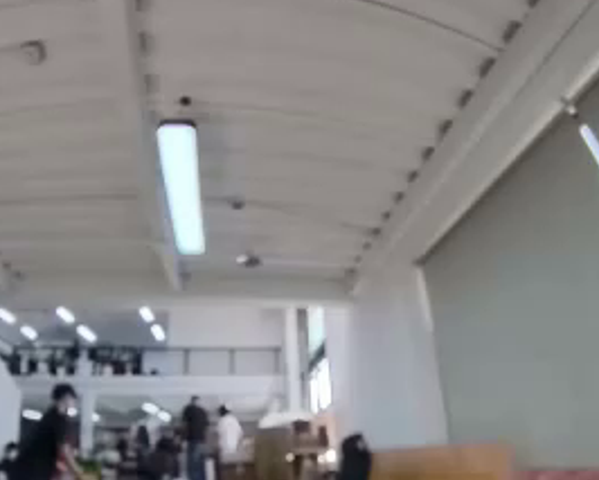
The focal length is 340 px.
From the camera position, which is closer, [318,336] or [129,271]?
[129,271]

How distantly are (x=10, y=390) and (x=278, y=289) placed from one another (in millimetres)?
5084

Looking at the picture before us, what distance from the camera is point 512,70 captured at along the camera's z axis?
1600mm

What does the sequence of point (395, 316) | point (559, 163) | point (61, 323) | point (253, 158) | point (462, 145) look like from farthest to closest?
point (61, 323), point (395, 316), point (253, 158), point (462, 145), point (559, 163)

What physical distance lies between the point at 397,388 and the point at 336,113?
2.085 m

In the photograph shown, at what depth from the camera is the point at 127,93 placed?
65.77 inches

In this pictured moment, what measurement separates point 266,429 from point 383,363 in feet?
5.319

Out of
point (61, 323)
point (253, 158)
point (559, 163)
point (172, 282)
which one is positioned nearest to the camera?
point (559, 163)

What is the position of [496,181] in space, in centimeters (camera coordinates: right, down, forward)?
(122.4, -43.1, 202.9)

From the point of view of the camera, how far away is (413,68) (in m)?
1.819

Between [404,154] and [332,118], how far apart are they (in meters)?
0.580

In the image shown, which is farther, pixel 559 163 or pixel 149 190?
pixel 149 190

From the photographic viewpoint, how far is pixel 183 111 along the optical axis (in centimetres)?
199.8

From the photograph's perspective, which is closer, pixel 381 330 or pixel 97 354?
pixel 381 330

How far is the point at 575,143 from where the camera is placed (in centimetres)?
145.9

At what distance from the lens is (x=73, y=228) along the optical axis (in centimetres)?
269.7

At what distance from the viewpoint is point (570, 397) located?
1.200 meters

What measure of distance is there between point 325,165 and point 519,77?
1297mm

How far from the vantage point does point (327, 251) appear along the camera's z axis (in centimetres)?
332.3

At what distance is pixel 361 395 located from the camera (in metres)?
3.228

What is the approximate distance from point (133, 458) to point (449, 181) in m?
4.762

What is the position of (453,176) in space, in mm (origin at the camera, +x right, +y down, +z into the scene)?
(1004, -458, 2202)

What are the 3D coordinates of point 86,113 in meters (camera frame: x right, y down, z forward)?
(-1.218, -0.797, 1.890)
